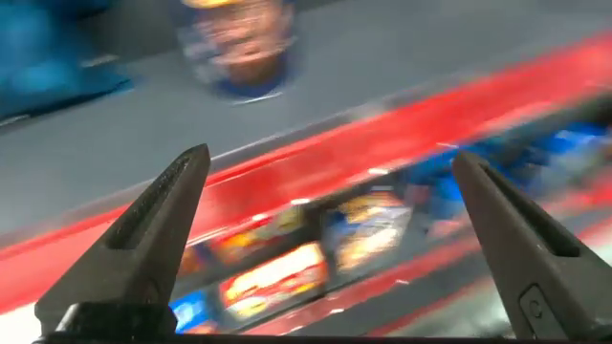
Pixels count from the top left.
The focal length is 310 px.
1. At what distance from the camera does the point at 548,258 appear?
7.6 cm
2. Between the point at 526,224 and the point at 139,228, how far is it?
10.7 cm
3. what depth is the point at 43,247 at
17.1 cm
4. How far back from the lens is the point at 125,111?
22.0 cm
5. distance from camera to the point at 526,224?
8.6 cm
